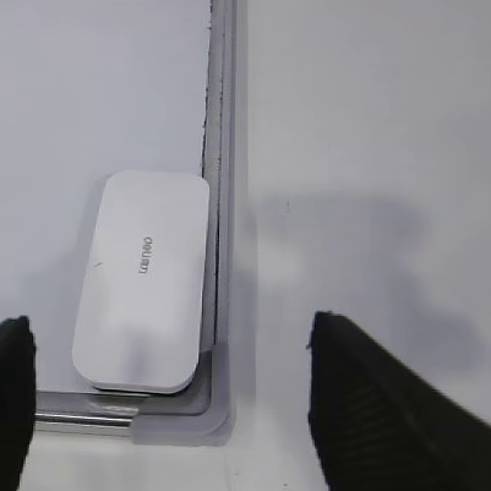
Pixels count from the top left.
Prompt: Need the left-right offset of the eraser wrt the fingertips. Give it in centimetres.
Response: 1.0 cm to the left.

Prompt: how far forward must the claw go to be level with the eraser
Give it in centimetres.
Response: About 17.2 cm.

